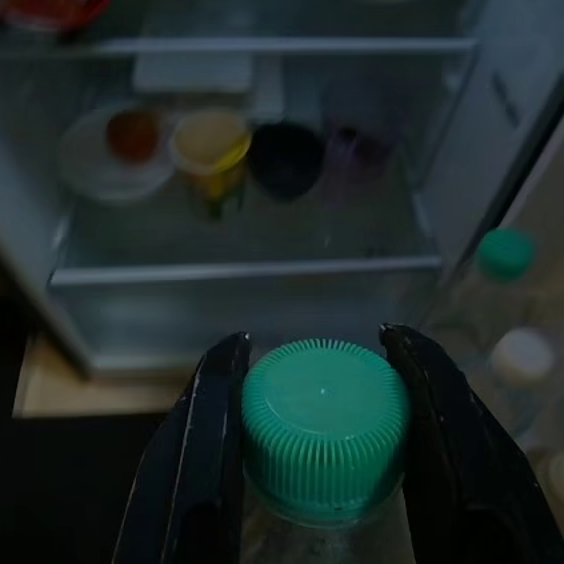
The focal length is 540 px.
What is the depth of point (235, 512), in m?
0.07
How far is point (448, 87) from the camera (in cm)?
54.4
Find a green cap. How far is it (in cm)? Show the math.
Pixel: (326, 406)
Endpoints: (326, 340), (326, 524)
Size in pixels = 524 - 340 = 184 px
Real size ~ 3.1 cm
Distance = focal length * real size / size in pixels = 540 * 3.1 / 184 = 9.1 cm
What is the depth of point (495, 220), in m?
0.49
